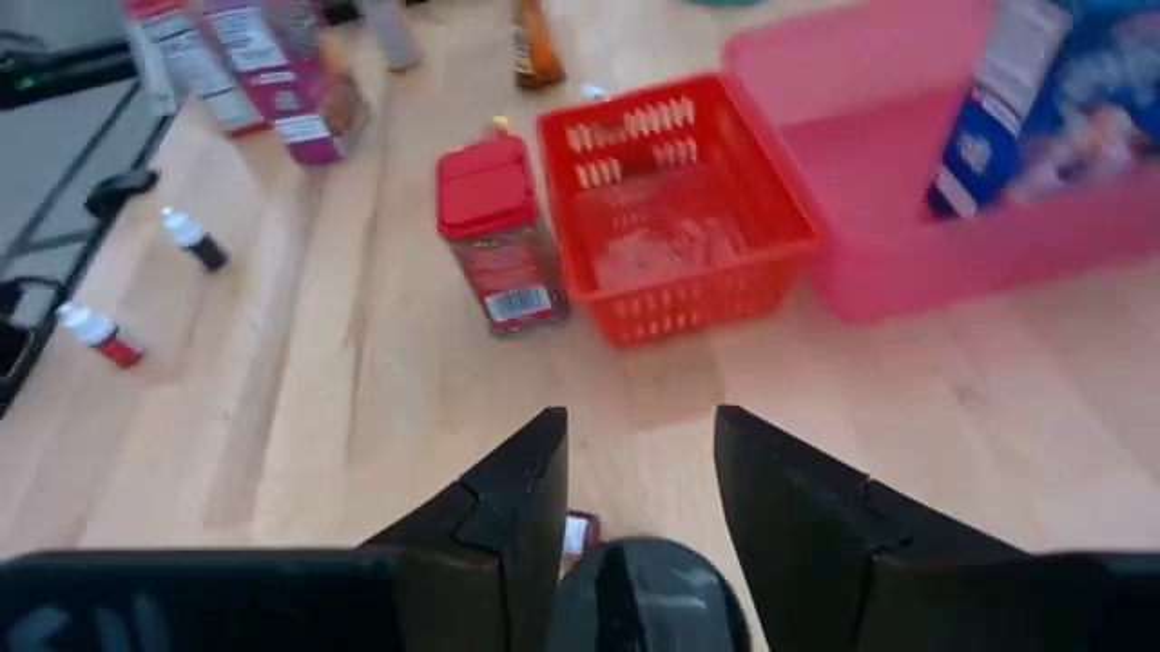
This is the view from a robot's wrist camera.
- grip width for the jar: 0.043 m.
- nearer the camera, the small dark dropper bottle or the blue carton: The blue carton.
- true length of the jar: 0.096 m.
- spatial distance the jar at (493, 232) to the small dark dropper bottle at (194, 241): 0.255 m.
